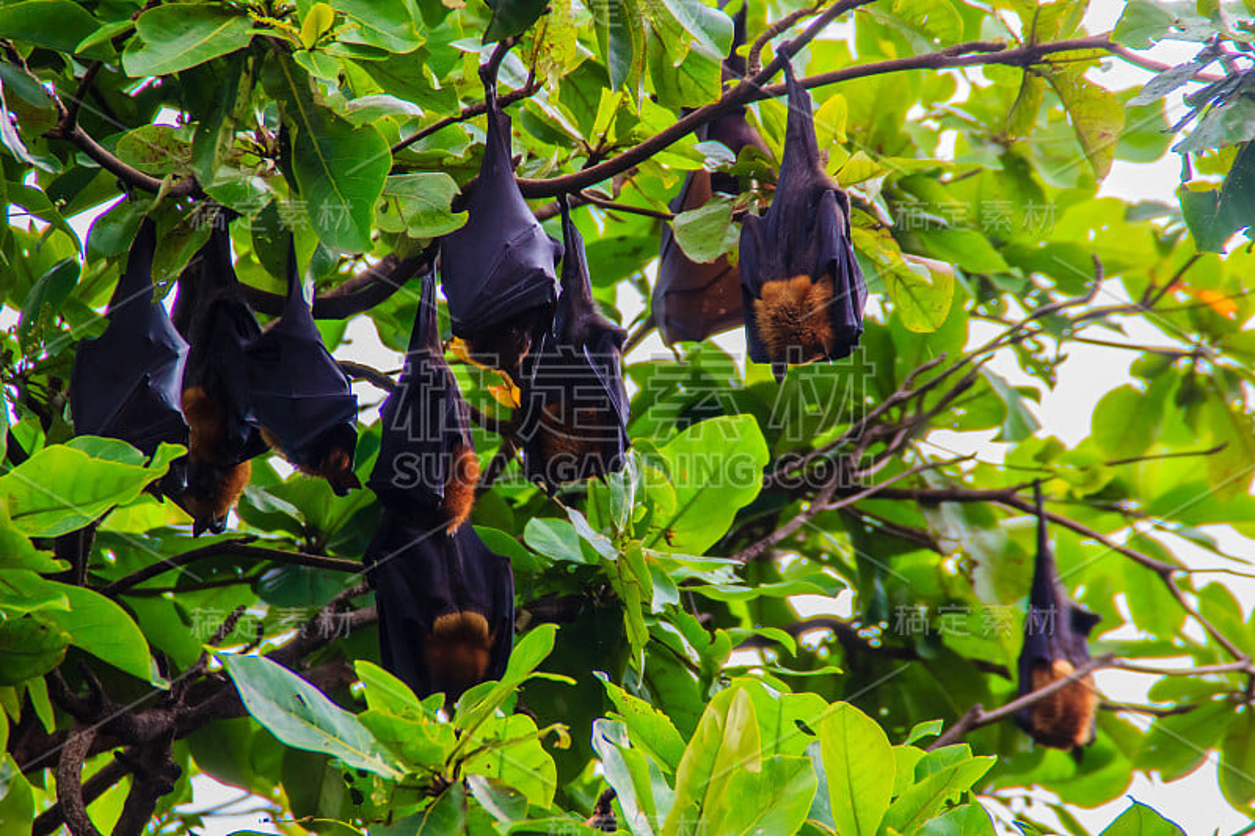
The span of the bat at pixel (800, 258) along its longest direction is 0.3 metres.
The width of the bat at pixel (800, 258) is 0.1 metres.
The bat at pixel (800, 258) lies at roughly 1.5 metres from the camera.
